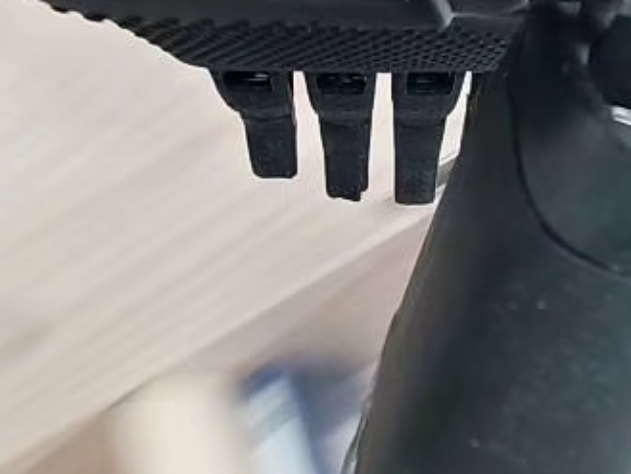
So how far away from us is the surface at (267, 246) in this picture? [cm] Roughly is fine. Looks like 35 centimetres.
depth from camera for the surface at (248, 380)
[cm] Roughly is fine. Approximately 50 centimetres.
Give me the depth of the surface at (359, 250). [cm] Roughly is fine. Close to 38 centimetres.
Which of the surface at (231, 202) or the surface at (267, 267) is the shorter distance from the camera? Going with the surface at (231, 202).
Is the surface at (501, 79) out past 10 centimetres from the camera? no
Quick check: how far is the surface at (267, 267) from the surface at (497, 455)? [cm] Roughly is fine. Approximately 30 centimetres.
Need depth of the surface at (497, 455) from the camera. [cm] Roughly is fine. Depth: 7 centimetres.
